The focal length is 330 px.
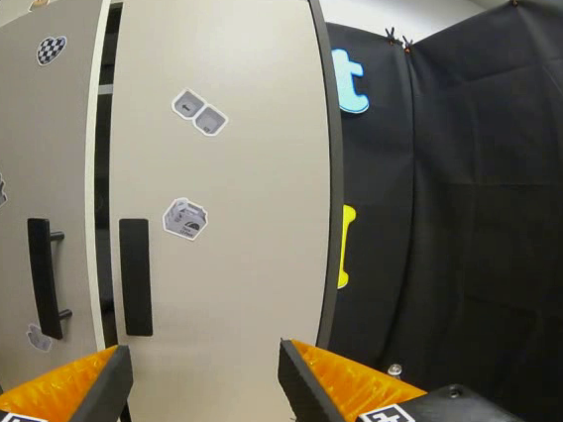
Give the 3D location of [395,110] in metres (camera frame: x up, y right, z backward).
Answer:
(0.439, 0.481, -1.160)

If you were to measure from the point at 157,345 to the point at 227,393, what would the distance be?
0.130 meters

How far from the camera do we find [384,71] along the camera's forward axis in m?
1.148

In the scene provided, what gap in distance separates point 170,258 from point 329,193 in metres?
0.204

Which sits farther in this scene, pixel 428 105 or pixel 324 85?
pixel 428 105

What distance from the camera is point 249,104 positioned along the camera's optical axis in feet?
1.142

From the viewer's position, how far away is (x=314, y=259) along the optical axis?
0.379 metres

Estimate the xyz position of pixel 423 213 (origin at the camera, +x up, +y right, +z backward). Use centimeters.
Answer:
(-1.2, 56.3, -115.4)

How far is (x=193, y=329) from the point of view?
1.130 ft

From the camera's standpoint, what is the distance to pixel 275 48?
35.5 cm

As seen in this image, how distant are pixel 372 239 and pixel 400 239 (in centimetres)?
15.0

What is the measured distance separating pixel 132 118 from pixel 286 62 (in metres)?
0.205

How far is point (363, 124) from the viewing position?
43.57 inches

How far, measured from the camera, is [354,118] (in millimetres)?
1092

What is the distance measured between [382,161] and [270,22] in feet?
2.885

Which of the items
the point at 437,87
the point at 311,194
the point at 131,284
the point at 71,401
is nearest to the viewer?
the point at 71,401

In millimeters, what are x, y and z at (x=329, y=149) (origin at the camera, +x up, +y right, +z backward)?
(84, 61, -380)

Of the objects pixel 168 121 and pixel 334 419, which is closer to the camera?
pixel 334 419

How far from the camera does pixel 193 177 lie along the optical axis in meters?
0.335

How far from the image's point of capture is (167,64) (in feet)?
1.050

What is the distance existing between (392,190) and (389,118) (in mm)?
312

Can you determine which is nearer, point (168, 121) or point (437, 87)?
point (168, 121)

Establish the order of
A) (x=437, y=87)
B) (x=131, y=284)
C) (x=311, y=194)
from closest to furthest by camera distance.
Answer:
(x=131, y=284)
(x=311, y=194)
(x=437, y=87)
